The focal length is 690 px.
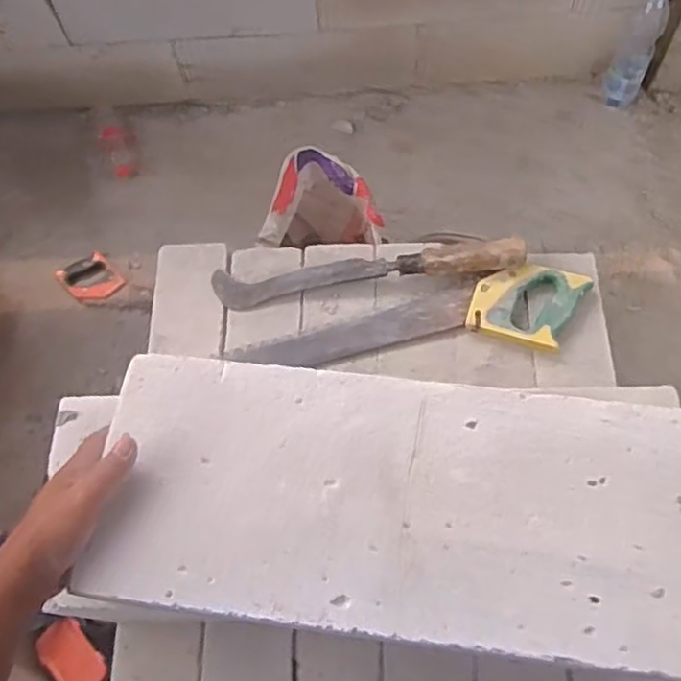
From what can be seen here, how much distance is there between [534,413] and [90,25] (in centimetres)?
155.5

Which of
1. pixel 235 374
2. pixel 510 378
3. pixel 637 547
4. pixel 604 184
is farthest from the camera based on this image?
pixel 604 184

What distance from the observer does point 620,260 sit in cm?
162.3

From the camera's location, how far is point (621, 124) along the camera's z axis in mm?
1812

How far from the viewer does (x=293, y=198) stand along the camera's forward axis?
1.22m

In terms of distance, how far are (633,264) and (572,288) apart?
82.0 cm

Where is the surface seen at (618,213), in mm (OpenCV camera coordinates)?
(675, -309, 1689)

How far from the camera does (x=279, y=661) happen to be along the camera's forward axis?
75.3 centimetres

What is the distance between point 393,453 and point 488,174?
4.601ft

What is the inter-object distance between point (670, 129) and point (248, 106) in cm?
111.0

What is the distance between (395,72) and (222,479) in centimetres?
151.7

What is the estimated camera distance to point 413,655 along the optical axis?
2.448 feet

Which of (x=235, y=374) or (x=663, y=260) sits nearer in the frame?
(x=235, y=374)

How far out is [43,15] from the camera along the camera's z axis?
159.7 centimetres

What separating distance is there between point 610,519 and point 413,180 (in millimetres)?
1373

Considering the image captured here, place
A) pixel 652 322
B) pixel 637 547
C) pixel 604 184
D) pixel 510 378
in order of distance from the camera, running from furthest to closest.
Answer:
pixel 604 184, pixel 652 322, pixel 510 378, pixel 637 547

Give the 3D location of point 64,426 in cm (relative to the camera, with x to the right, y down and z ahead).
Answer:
(-26.8, 8.3, 67.5)

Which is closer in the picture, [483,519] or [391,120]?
[483,519]

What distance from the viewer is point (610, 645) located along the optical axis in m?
0.48

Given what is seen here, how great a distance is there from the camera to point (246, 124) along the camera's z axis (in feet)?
5.96

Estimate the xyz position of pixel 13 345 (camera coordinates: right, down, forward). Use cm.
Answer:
(-72.5, 1.2, 154.1)

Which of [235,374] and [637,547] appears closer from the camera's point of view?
[637,547]

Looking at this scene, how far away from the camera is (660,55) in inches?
66.68
